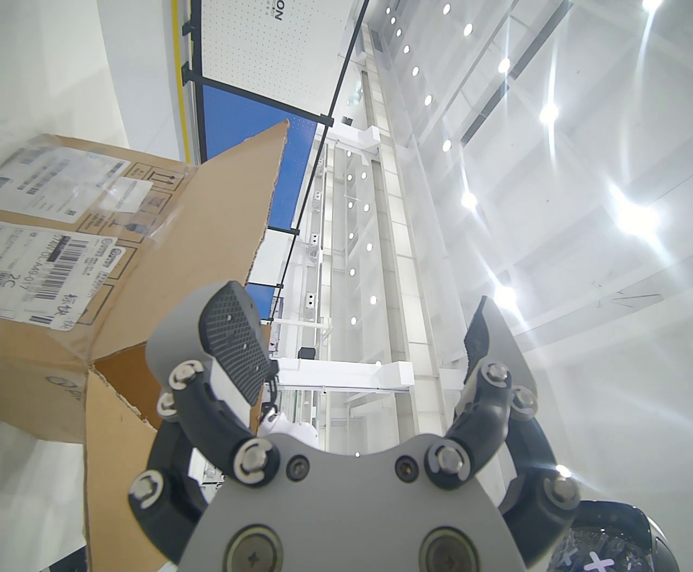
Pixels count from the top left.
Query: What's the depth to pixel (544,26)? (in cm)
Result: Depth: 328.3 cm.
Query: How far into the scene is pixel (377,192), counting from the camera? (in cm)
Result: 734.7 cm.
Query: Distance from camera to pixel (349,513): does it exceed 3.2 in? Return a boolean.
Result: false
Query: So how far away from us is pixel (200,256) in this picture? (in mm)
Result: Its depth is about 185 mm.
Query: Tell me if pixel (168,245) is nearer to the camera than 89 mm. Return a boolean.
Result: false
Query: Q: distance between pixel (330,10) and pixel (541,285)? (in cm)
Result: Roughly 424.7 cm.
